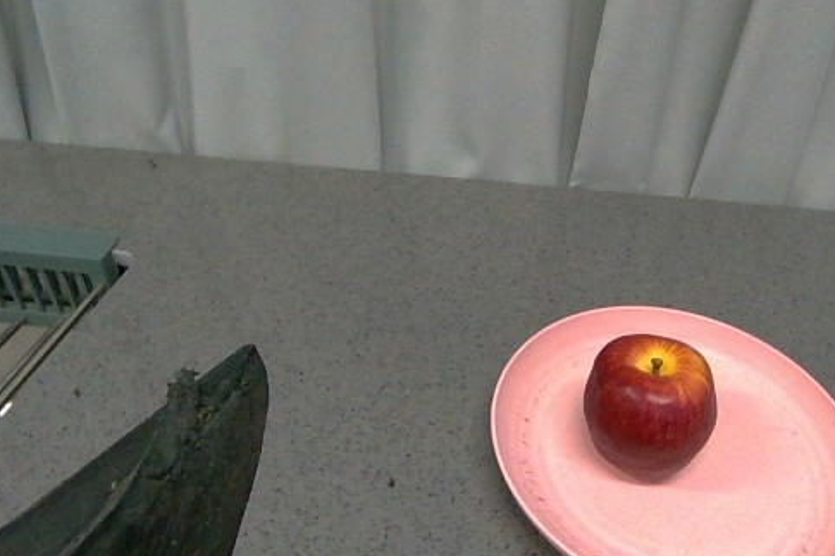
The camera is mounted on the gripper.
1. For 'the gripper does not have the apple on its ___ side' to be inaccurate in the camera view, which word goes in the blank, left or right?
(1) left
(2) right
(2) right
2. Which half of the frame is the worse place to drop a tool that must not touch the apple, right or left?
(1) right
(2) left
(1) right
